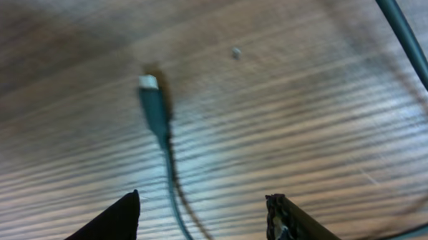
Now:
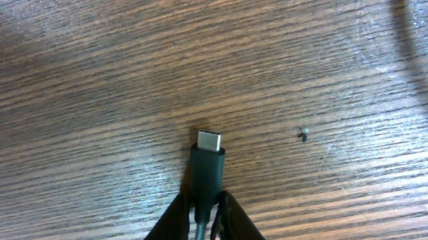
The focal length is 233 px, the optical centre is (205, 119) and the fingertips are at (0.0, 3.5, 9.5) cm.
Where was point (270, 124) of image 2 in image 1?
[208, 47]
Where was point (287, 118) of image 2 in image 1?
[221, 41]
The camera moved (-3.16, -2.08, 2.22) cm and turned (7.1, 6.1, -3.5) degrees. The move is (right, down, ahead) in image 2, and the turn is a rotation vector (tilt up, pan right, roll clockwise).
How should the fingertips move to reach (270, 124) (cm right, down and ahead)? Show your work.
Same point in image 1: (208, 47)
Lens distortion: small
Without the rotation = (208, 47) rotated by (-7.1, -6.1, 3.5) degrees = (187, 77)
Shift in x = 187 − 270 = -83 px
Pixels from centre = 187 − 205 = -18 px
Depth = (focal length × move right − pixels from centre × move ahead) ÷ shift = (233 × (-3.16) − (-18) × 2.22) ÷ (-83) = (-736.28 − (-39.96)) ÷ (-83) = -696.32 ÷ (-83) = 8.4 cm
Right of the camera = (x − centre x) × depth ÷ focal length = (270 − 205) × 8.4 ÷ 233 = 2.3 cm
Down from the camera = (y − centre y) × depth ÷ focal length = (124 − 119) × 8.4 ÷ 233 = 0.2 cm
Offset = (right, down, depth) − fingertips = (2.3, 0.2, 8.4) − (0.0, 3.5, 9.5) = (2.3, -3.3, -1.1) cm
Between the fingers? no
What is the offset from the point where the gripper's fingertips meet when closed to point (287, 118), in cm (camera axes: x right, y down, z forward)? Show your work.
Same point in image 1: (221, 41)
Lens distortion: small
Without the rotation = (221, 41) rotated by (-7.1, -6.1, 3.5) degrees = (200, 72)
Shift in x = 200 − 287 = -87 px
Pixels from centre = 200 − 205 = -5 px
Depth = (focal length × move right − pixels from centre × move ahead) ÷ shift = (233 × (-3.16) − (-5) × 2.22) ÷ (-87) = (-736.28 − (-11.1)) ÷ (-87) = -725.18 ÷ (-87) = 8.3 cm
Right of the camera = (x − centre x) × depth ÷ focal length = (287 − 205) × 8.3 ÷ 233 = 2.9 cm
Down from the camera = (y − centre y) × depth ÷ focal length = (118 − 119) × 8.3 ÷ 233 = 0.0 cm
Offset = (right, down, depth) − fingertips = (2.9, 0.0, 8.3) − (0.0, 3.5, 9.5) = (2.9, -3.5, -1.2) cm
Between the fingers? no
